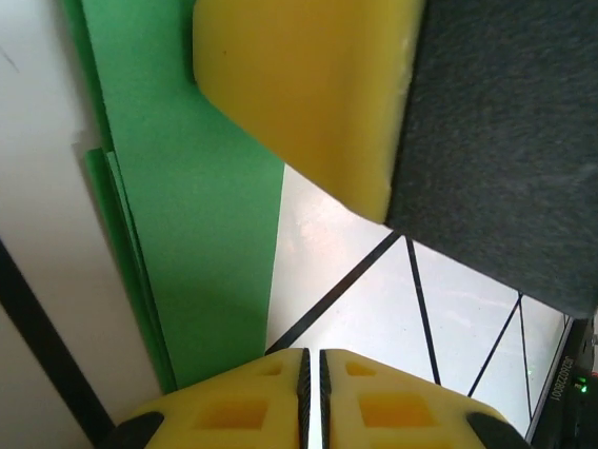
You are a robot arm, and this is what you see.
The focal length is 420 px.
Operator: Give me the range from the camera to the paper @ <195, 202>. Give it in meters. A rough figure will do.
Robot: 0.08
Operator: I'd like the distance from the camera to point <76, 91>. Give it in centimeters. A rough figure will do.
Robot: 6
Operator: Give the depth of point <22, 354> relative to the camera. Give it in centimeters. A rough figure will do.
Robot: 6
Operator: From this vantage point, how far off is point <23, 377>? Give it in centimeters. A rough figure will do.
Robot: 6
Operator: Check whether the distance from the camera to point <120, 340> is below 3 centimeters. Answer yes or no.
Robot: no
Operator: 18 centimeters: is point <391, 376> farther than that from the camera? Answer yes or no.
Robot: no
